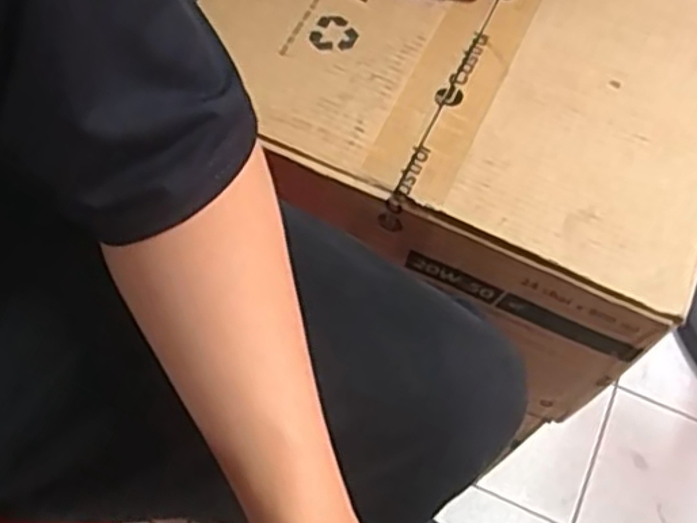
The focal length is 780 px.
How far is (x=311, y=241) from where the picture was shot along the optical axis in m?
0.432

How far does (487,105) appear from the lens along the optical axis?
0.572 m

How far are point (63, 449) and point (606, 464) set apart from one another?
2.446 ft

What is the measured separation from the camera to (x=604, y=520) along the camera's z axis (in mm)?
912

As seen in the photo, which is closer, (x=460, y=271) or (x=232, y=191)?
(x=232, y=191)

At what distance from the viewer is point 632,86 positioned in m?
0.599

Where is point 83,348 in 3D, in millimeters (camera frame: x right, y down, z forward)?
(-134, 45, 383)

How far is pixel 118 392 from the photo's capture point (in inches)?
15.11

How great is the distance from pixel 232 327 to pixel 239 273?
0.024 m

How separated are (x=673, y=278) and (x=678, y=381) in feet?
1.838

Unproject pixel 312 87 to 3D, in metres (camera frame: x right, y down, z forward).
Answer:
(-0.027, -0.123, 0.571)

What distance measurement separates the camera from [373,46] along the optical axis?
23.32 inches

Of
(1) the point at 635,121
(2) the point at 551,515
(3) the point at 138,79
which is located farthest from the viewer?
(2) the point at 551,515

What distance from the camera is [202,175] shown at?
329 millimetres

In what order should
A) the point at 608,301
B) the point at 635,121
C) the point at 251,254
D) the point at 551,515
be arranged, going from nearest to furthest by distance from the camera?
the point at 251,254
the point at 608,301
the point at 635,121
the point at 551,515

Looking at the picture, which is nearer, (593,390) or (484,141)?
(484,141)

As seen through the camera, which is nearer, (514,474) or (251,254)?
(251,254)

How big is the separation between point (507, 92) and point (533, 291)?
0.150m

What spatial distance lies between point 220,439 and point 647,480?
2.510ft

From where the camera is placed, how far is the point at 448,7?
628 millimetres

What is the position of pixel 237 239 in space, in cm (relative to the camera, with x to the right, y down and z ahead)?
(-4.9, -0.9, 33.9)

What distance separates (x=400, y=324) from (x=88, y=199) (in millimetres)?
173

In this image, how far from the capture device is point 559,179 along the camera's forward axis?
0.548 m
